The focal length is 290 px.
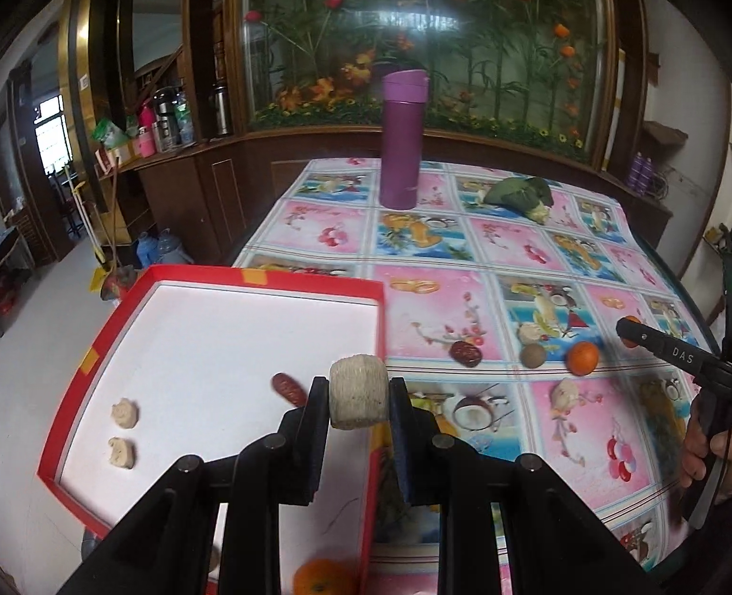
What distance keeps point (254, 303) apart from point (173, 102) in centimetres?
168.1

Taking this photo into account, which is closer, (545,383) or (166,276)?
(545,383)

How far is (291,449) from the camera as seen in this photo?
2.90 inches

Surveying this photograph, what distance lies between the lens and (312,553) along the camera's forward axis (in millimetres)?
124

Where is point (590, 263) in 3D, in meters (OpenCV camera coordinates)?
(0.365, -0.059, 0.371)

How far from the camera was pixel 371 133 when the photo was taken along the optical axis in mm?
1152

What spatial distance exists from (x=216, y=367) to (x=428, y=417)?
191 millimetres

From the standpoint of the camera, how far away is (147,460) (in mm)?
144

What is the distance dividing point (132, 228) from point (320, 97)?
1.498 metres

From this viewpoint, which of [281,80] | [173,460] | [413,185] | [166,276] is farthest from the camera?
[281,80]

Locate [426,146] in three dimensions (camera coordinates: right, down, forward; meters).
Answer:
(0.271, -0.675, 1.168)

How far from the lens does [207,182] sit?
1.214m

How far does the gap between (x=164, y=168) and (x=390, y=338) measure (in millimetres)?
1514

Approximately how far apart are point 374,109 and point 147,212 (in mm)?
1663

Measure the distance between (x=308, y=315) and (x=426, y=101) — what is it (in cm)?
33.3

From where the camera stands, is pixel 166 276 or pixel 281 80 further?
pixel 281 80

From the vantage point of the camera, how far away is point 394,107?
0.347m

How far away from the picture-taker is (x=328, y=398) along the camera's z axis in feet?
0.352

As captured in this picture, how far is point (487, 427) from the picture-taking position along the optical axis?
0.639 ft

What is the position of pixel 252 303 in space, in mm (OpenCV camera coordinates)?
(-111, 5, 273)

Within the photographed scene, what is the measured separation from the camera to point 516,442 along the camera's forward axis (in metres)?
0.183

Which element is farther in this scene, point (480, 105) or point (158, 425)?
point (480, 105)

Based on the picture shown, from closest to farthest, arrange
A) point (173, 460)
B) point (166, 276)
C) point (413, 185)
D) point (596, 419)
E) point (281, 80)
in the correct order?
point (173, 460) → point (596, 419) → point (166, 276) → point (413, 185) → point (281, 80)
